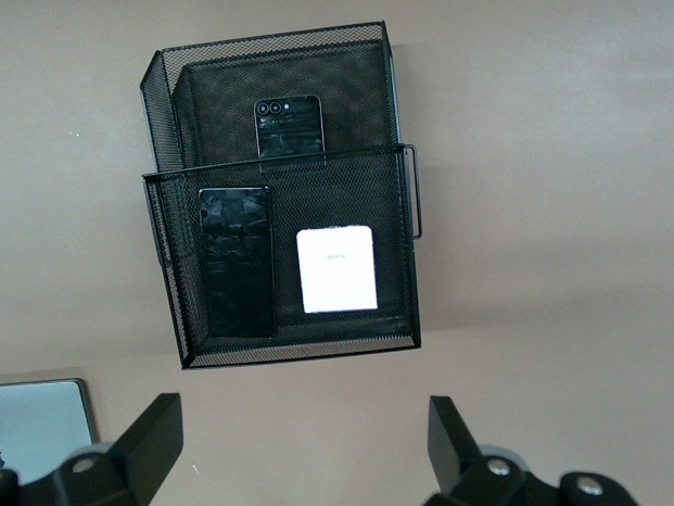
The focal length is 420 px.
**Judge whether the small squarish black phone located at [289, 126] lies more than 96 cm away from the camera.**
No

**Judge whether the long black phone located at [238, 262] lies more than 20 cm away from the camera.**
Yes

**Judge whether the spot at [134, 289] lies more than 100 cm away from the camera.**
No

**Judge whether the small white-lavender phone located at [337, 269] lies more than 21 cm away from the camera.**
Yes

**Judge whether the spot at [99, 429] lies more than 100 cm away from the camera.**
No

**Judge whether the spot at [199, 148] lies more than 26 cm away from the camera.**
Yes

